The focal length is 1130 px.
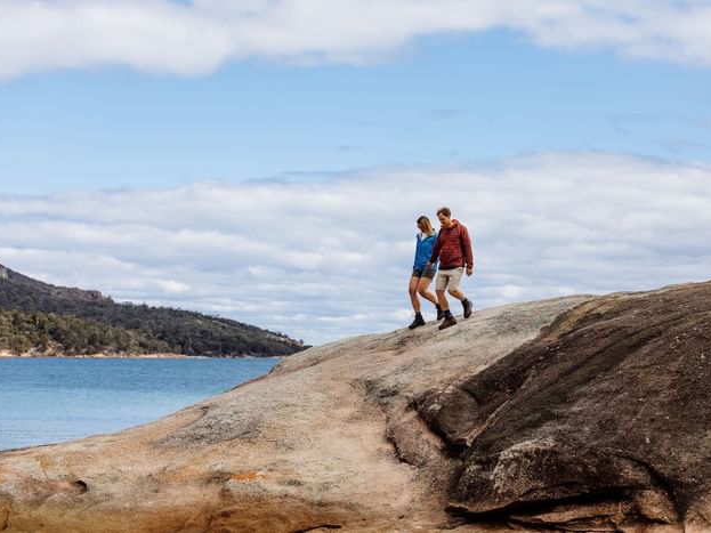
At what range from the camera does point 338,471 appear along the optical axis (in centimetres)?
1567

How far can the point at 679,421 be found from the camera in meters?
13.7

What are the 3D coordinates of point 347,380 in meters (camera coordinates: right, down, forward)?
(-0.14, 1.93, 19.14)

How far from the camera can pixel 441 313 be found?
21.3 metres

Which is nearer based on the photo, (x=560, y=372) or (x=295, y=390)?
(x=560, y=372)

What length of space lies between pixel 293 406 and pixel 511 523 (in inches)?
199

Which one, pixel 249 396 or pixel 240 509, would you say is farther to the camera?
pixel 249 396

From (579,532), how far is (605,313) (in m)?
5.01

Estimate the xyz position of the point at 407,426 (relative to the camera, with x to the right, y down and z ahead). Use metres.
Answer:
(0.78, 2.37, 16.78)

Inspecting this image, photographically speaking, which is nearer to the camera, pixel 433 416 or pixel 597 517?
pixel 597 517

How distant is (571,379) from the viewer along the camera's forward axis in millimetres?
15264

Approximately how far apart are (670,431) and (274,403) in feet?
22.1

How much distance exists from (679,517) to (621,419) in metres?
1.54

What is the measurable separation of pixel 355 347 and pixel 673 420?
8802 mm

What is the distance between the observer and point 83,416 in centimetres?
5869

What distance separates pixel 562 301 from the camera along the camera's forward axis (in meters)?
19.8

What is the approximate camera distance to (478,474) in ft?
47.4

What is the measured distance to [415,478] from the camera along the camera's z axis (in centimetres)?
1552

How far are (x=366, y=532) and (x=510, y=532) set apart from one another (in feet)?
5.97

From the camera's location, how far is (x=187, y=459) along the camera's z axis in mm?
16626

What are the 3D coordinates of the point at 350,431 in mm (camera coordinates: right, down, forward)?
(-69, 2512, 17172)
